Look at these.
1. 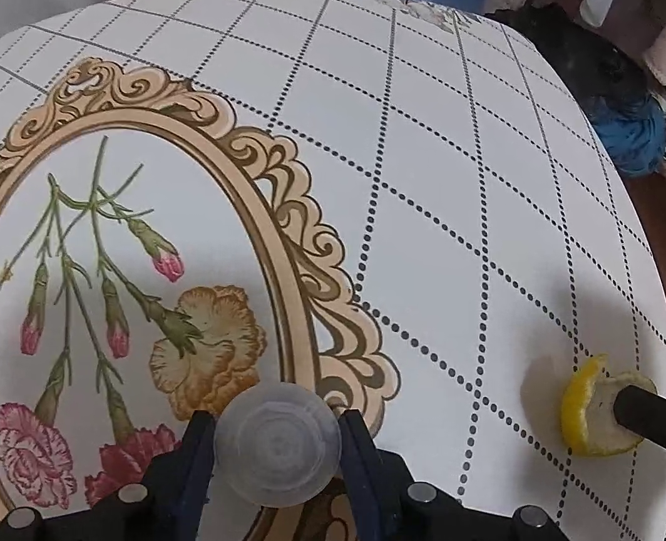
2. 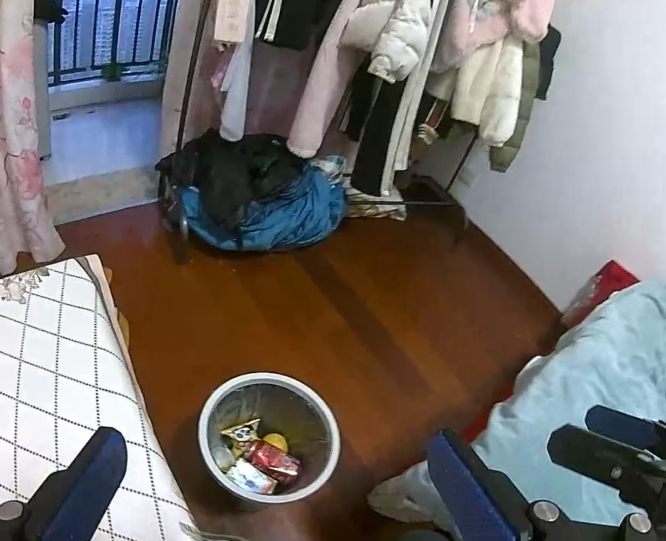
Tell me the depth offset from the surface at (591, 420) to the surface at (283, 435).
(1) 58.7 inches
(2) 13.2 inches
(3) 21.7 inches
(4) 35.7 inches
(3) 21.7 inches
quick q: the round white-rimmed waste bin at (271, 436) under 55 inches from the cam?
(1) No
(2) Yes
(2) Yes
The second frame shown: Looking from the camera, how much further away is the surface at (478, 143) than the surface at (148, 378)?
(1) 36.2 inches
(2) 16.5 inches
(1) 36.2 inches
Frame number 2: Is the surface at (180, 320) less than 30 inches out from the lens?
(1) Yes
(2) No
(2) No
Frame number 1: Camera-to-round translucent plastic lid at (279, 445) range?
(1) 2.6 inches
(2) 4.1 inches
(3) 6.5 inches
(2) 4.1 inches
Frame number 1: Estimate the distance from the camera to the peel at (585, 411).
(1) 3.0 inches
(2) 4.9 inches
(2) 4.9 inches
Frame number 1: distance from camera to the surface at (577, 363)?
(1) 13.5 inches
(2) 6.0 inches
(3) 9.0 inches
(2) 6.0 inches
